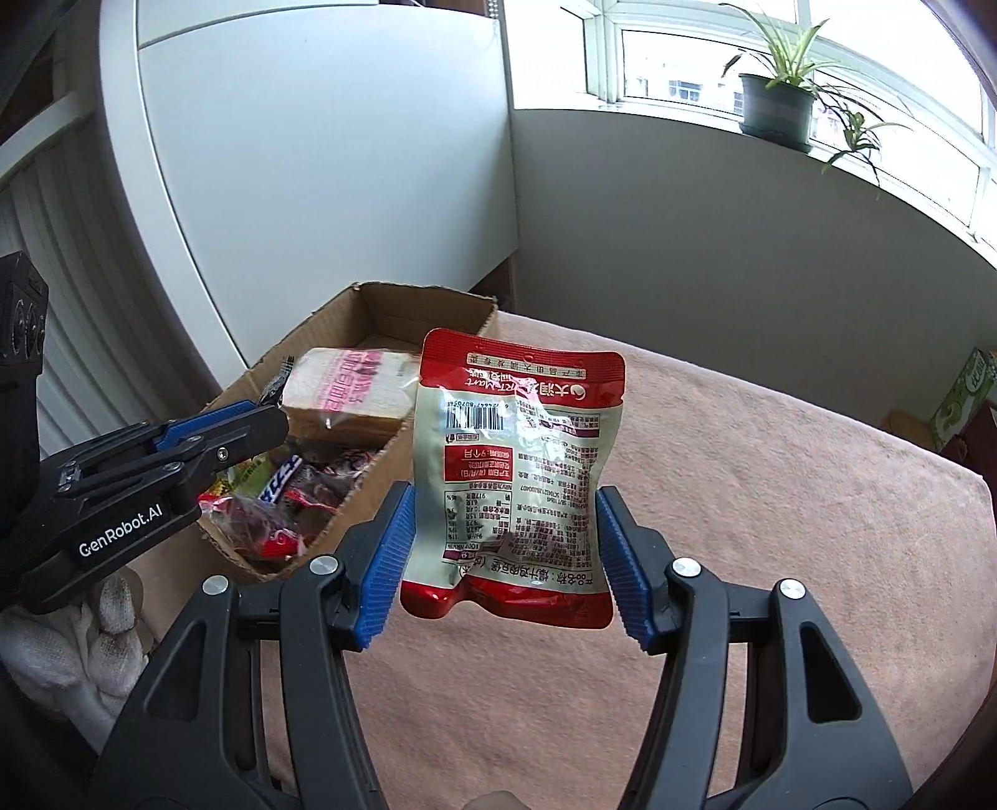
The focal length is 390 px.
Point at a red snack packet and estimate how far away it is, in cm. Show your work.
Pixel: (514, 425)
Endpoints: (415, 472), (596, 484)
Size in pixels = √((596 − 415)² + (484 − 472)²) = 181 px
Physical size ≈ 5.3 cm
Distance = focal length × physical size ÷ size in pixels = 390 × 5.3 ÷ 181 = 11.4 cm
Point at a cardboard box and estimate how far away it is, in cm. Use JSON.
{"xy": [368, 316], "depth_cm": 37.1}
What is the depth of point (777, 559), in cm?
18.2
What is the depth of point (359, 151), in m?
0.37
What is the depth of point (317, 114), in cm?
30.0
